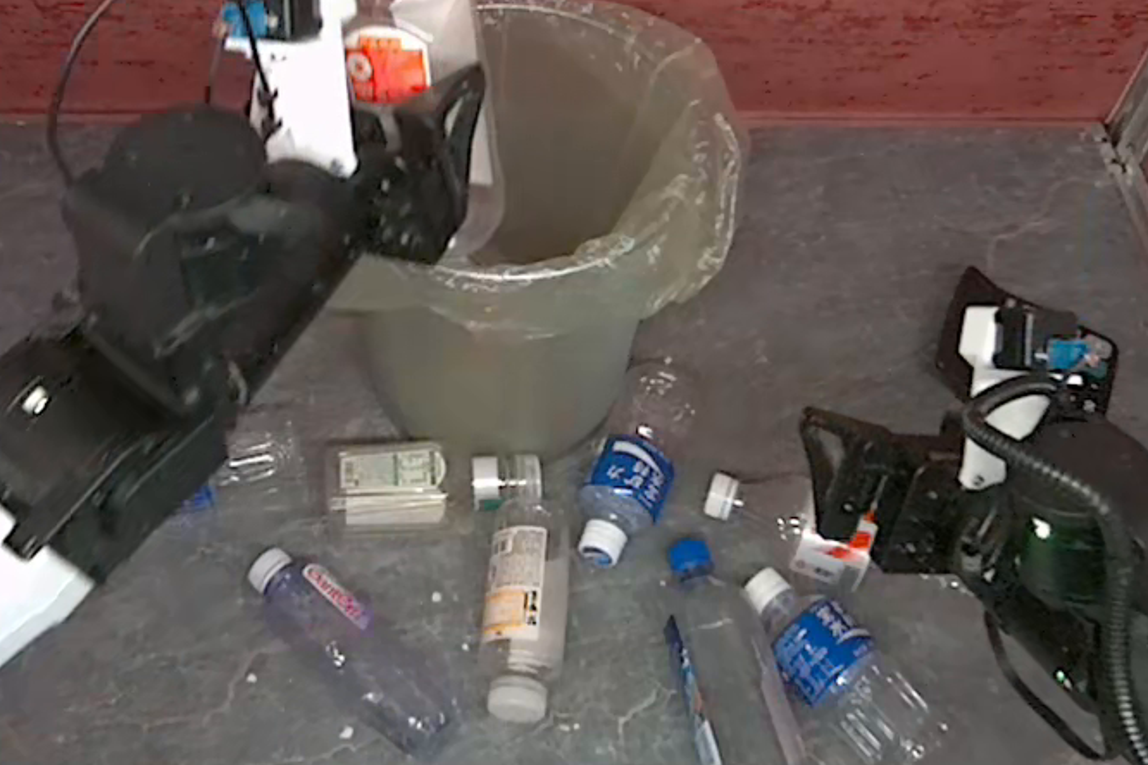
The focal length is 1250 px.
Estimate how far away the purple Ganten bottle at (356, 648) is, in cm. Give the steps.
Real size ≈ 19.5 cm
Edge pixels: (259, 550), (454, 745)
Size in the image = √((454 − 259)² + (745 − 550)²) = 276 px
Distance = focal length × real size ÷ size in the image = 1250 × 19.5 ÷ 276 = 88.3 cm
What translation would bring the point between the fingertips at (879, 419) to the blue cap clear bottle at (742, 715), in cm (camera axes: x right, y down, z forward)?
-5.0, 22.6, 14.4
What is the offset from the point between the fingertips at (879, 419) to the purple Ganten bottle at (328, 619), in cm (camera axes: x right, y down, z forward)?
-33.7, 16.1, 15.0
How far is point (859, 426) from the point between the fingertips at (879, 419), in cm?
9.4
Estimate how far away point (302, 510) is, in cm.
98.2
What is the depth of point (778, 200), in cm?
118.5
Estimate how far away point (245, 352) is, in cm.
49.3
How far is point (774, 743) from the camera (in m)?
0.855
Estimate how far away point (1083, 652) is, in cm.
53.2
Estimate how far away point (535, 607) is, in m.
0.867
